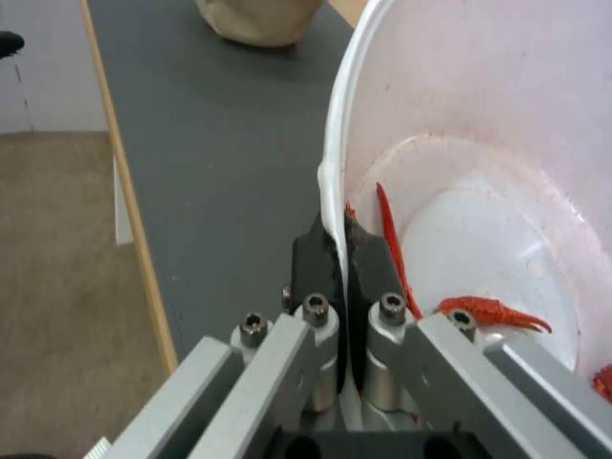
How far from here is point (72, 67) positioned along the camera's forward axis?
1.148 metres

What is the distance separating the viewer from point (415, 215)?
202 mm

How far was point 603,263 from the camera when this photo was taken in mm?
187

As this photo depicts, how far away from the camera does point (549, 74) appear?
0.185 metres

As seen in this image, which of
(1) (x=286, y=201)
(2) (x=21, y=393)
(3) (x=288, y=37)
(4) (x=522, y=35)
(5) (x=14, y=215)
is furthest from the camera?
(5) (x=14, y=215)

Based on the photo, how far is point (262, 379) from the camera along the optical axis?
0.217ft

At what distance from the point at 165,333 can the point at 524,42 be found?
24.6 cm

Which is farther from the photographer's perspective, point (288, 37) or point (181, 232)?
point (288, 37)

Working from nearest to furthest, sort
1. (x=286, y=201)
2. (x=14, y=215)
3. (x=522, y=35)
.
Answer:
(x=522, y=35), (x=286, y=201), (x=14, y=215)

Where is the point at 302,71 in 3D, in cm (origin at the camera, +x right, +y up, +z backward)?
(-0.5, 15.3, -40.1)

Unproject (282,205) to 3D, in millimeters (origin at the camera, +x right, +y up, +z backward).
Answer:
(-20, 14, -255)

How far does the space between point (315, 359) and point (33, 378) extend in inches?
40.20

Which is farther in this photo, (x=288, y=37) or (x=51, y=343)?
(x=51, y=343)

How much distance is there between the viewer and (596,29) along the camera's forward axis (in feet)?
0.565

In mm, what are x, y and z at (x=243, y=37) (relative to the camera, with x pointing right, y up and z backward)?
(-72, 163, -350)

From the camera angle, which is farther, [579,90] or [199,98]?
[199,98]

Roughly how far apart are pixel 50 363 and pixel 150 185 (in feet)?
2.832

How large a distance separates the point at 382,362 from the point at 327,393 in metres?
0.019

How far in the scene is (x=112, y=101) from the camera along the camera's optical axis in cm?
26.5

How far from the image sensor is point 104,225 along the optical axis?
3.551 ft

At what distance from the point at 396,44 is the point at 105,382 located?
968 millimetres

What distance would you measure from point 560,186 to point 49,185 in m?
1.422

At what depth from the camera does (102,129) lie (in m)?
1.327
